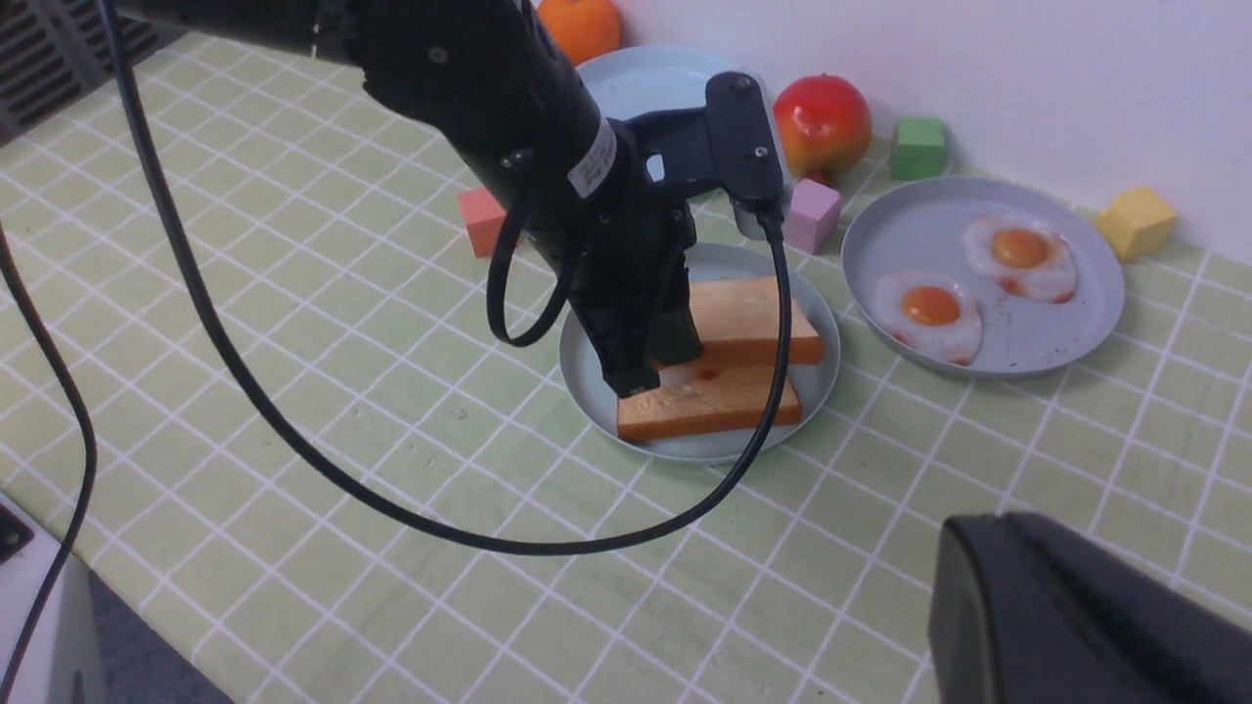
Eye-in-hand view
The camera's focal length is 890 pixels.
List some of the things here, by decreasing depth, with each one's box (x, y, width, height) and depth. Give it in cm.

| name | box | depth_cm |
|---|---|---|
| green block | [891, 117, 56, 64] | 67.5 |
| gray plate | [841, 177, 284, 201] | 66.2 |
| red apple | [774, 74, 98, 108] | 64.8 |
| purple block | [783, 179, 58, 75] | 63.1 |
| fried egg | [961, 214, 116, 90] | 62.6 |
| yellow block | [1096, 187, 82, 74] | 60.9 |
| fried egg | [872, 270, 111, 96] | 60.0 |
| bread slice | [690, 277, 135, 91] | 56.0 |
| bread slice | [617, 363, 186, 80] | 54.2 |

